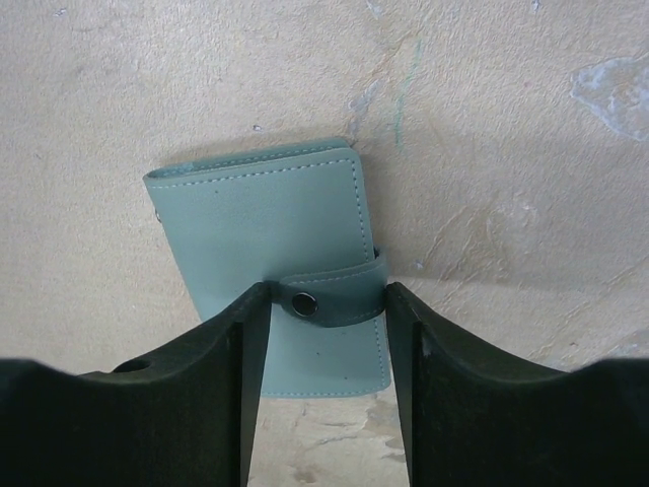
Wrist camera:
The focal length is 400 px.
which one closer to camera, the spot at (121, 426) or the spot at (275, 374)?
=> The spot at (121, 426)
Which one is closer up, the spot at (576, 232) or the spot at (487, 395)?
=> The spot at (487, 395)
Give the 3D distance separating the spot at (576, 232) and the spot at (275, 374). Answer in mm.
=> 130mm
Give me the range from the camera to the spot at (45, 421). Answer in mm.
=> 38mm
How far does the camera sit from the spot at (182, 182), in mm?
=> 138mm
Depth to the spot at (187, 20), please. Answer in mm.
=> 124mm
